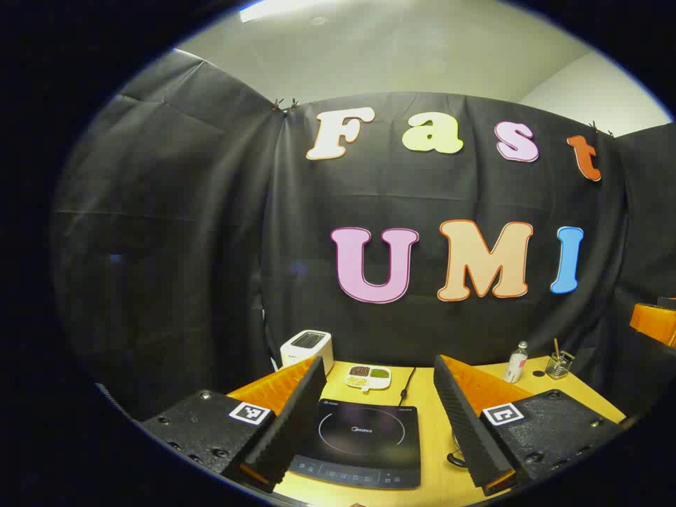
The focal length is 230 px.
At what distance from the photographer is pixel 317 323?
0.832m

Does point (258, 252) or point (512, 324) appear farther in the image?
point (258, 252)

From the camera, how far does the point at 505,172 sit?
607mm

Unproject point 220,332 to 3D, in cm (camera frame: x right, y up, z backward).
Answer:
(-43.6, -31.1, -68.9)

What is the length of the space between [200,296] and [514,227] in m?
1.081

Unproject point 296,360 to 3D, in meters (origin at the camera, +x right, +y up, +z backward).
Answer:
(-0.133, -0.348, -0.580)

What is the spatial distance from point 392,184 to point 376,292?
0.442 metres

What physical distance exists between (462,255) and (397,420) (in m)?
0.604

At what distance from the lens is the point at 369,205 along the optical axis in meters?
0.777

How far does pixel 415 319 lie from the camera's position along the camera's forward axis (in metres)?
0.720

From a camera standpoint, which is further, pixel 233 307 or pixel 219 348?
pixel 233 307

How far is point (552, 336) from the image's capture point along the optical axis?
0.519 meters

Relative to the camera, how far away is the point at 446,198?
2.252 ft

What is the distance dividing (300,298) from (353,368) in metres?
0.362

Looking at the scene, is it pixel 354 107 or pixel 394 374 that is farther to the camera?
pixel 354 107

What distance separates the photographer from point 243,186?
0.795 m

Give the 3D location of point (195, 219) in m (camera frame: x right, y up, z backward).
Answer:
(-0.454, 0.119, -0.599)

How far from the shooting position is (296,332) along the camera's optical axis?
0.857 m

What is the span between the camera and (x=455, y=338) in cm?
68.0

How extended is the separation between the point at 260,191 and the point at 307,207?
0.234m

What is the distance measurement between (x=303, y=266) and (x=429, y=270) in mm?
461
